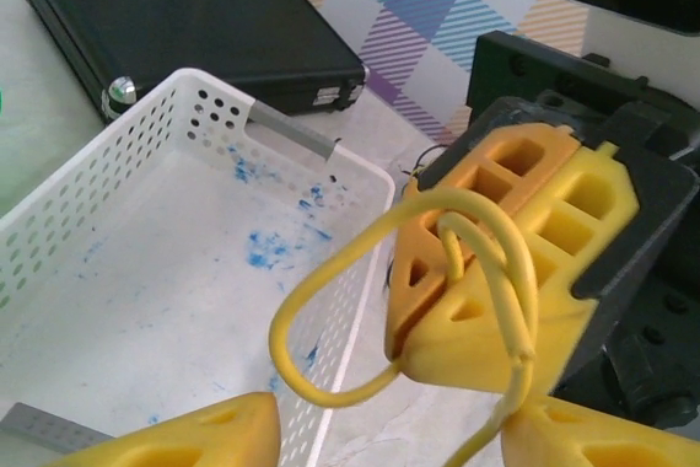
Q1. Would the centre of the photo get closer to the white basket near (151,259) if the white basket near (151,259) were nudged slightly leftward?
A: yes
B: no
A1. B: no

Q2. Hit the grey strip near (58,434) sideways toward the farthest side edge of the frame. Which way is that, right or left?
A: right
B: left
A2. A: right

